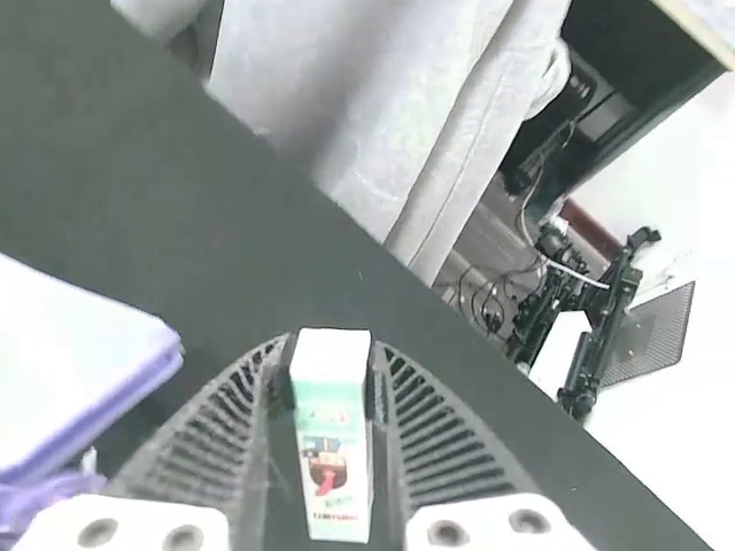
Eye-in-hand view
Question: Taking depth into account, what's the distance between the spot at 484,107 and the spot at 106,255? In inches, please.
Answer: 15.5 inches

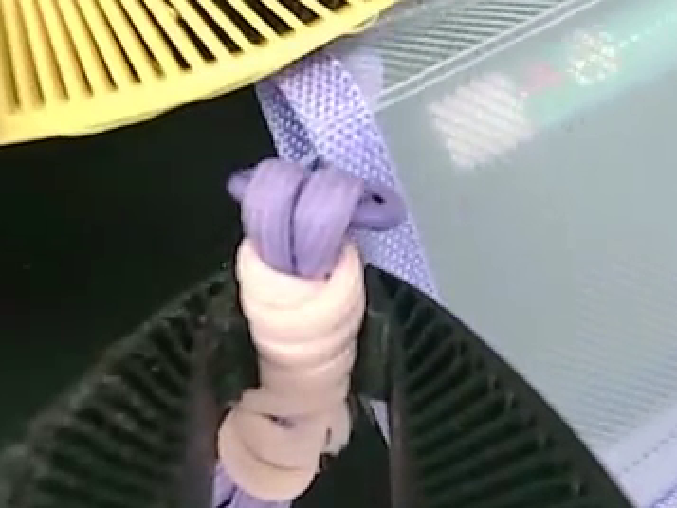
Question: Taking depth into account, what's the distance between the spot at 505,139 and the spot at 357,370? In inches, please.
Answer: 4.4 inches

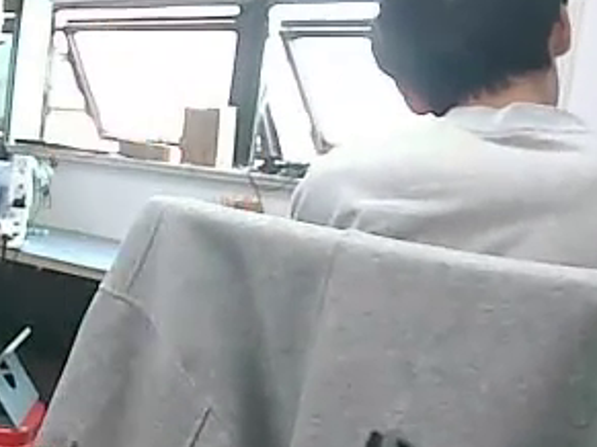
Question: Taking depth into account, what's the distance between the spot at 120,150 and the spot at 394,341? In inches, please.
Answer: 101.3 inches

